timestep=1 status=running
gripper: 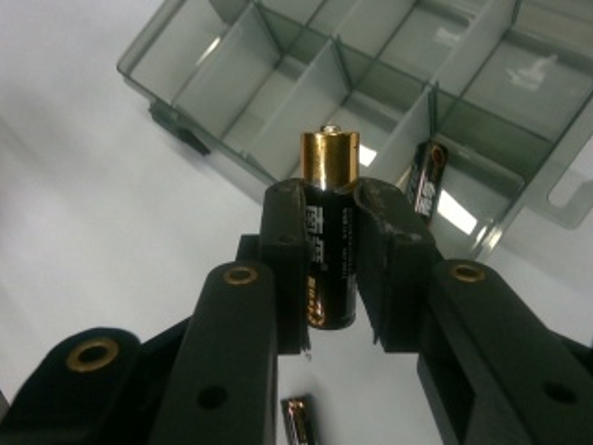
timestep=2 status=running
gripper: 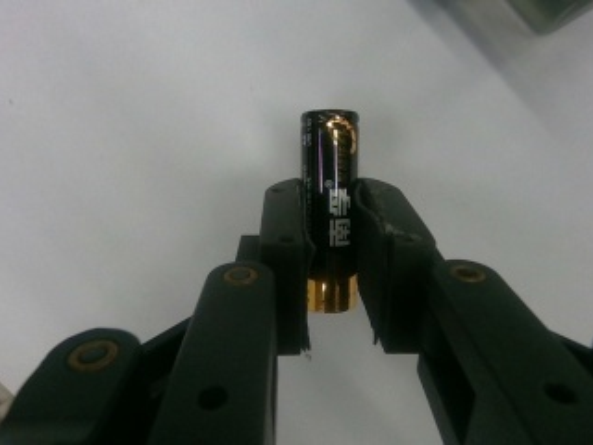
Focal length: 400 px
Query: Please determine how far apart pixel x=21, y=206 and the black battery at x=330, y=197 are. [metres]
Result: 0.098 meters
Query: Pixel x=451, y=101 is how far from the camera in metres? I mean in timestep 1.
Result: 0.151 meters
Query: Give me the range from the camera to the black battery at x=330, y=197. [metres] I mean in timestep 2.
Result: 0.086 meters
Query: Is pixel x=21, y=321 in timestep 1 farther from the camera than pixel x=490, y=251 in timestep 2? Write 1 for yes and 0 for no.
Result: 1
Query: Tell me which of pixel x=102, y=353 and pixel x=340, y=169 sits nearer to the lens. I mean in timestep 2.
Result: Pixel x=102, y=353
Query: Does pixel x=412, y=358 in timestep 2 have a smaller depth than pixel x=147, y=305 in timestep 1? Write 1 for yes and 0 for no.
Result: 1
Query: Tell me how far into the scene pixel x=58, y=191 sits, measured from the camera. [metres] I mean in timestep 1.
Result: 0.257 meters
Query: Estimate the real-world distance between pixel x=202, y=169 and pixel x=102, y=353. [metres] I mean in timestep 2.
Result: 0.069 meters
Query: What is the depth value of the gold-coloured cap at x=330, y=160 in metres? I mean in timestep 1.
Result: 0.086 meters
